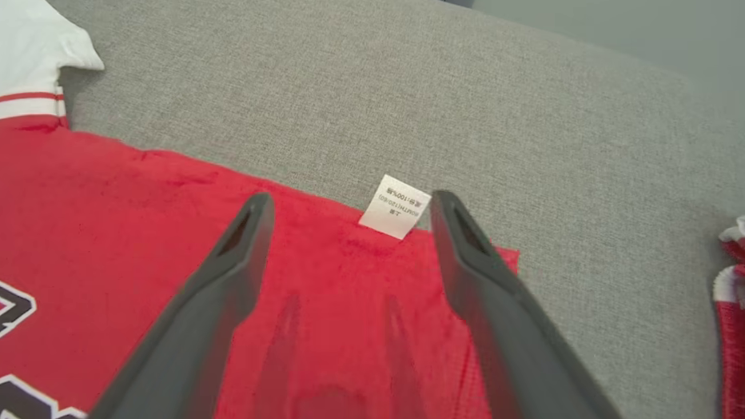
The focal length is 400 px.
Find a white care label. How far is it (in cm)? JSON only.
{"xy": [400, 201], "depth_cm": 19.6}
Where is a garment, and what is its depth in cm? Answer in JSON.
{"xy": [23, 233], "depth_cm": 20.2}
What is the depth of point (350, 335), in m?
0.192
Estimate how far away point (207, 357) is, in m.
0.067
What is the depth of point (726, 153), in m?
0.273
